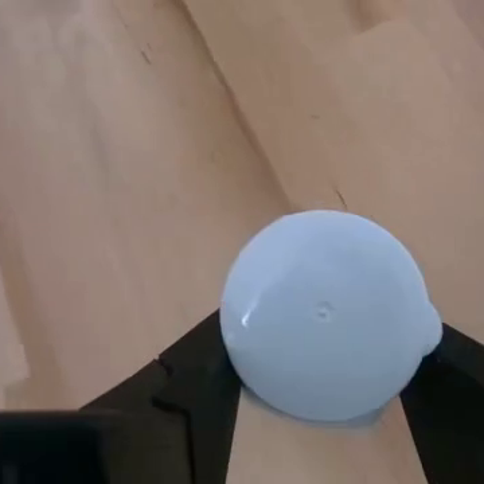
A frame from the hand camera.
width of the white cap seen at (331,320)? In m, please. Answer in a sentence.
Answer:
The true width of the white cap seen at (331,320) is 0.039 m.
